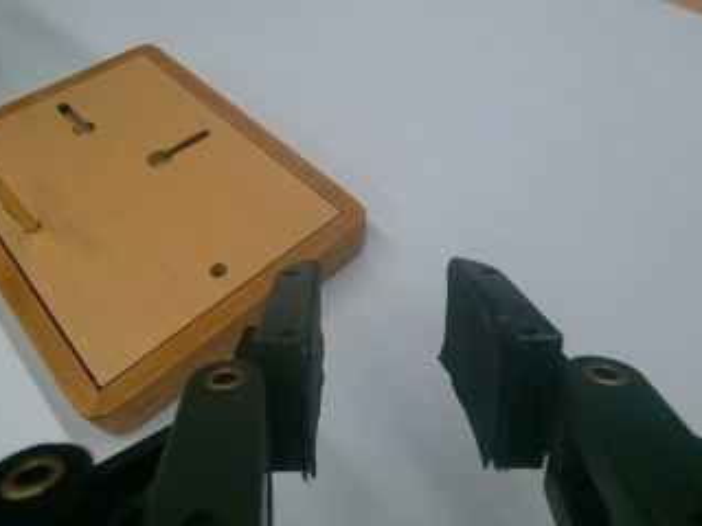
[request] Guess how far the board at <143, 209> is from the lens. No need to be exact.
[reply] 0.19 m
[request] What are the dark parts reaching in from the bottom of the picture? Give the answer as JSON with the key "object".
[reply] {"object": "gripper fingers"}
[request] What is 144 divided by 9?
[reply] 144 divided by 9 is 16.
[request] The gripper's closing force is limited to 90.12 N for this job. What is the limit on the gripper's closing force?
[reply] The closing force is limited to 90.12 N.
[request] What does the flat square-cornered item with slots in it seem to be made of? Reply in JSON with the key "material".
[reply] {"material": "wood"}
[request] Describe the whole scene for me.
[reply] A wooden board with a raised border, two keyhole-like slots and a small round hole lies on a plain white surface, with a thin peg standing in it at the left. Two dark gripper fingers reach in from the bottom, open with an empty gap between them.
